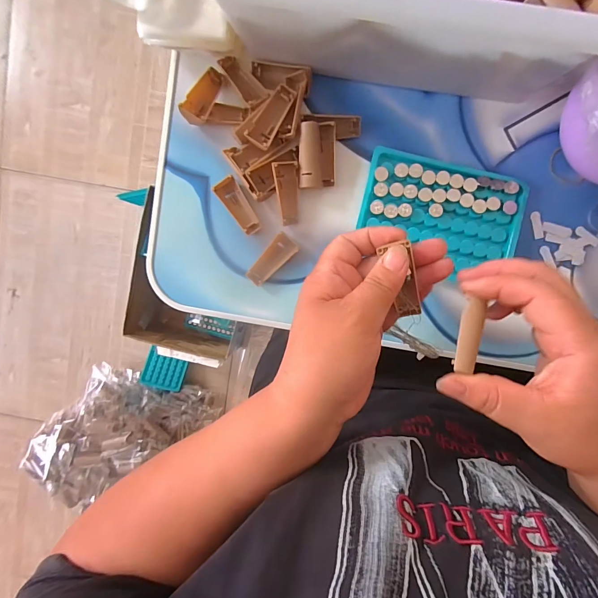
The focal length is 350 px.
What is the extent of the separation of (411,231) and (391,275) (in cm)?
10.3

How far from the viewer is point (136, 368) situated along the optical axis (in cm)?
89.2

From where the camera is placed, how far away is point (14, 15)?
2.905 feet

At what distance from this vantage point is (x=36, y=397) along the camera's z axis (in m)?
0.906

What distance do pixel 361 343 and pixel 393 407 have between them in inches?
5.51

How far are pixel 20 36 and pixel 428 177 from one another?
1098 mm

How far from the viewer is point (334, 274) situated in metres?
0.214

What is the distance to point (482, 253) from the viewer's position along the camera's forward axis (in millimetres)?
286

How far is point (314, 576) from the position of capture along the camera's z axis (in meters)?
0.163

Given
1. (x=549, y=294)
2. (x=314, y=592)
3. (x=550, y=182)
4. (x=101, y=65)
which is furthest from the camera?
(x=101, y=65)

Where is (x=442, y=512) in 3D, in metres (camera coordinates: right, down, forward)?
(0.080, 0.118, 0.184)

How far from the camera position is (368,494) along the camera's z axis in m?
0.194

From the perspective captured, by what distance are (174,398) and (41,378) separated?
342 millimetres

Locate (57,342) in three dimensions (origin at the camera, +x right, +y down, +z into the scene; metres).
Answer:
(-0.583, 0.106, 0.892)

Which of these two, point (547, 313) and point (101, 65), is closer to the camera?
point (547, 313)

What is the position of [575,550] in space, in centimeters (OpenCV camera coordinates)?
(14.0, 12.7, 16.4)

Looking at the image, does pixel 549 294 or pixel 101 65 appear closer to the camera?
pixel 549 294

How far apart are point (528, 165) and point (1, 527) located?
1370 millimetres

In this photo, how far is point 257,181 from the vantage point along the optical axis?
30.0 centimetres

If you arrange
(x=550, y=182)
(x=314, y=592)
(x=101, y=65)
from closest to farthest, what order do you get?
1. (x=314, y=592)
2. (x=550, y=182)
3. (x=101, y=65)

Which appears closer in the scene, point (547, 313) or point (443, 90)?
point (547, 313)

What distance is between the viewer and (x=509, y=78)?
10.45 inches

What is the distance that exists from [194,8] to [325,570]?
0.376m
